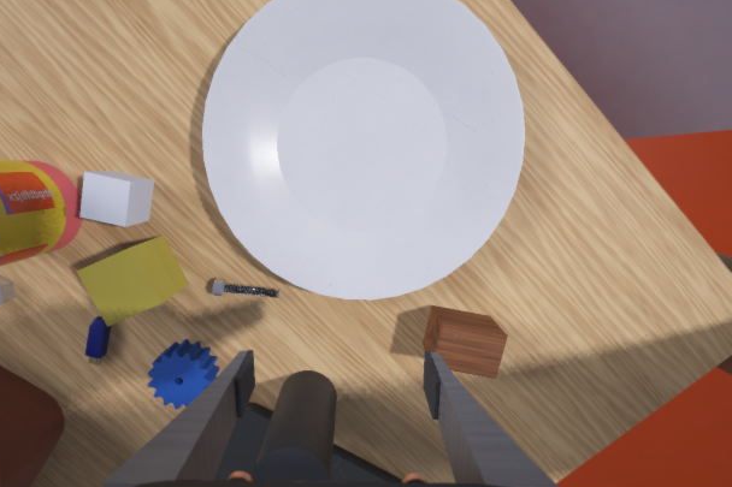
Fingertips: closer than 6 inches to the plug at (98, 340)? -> no
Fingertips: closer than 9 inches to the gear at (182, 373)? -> yes
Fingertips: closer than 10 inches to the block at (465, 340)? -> yes
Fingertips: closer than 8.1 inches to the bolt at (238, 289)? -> yes
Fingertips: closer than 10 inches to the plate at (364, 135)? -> yes
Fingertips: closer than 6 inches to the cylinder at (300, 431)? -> yes
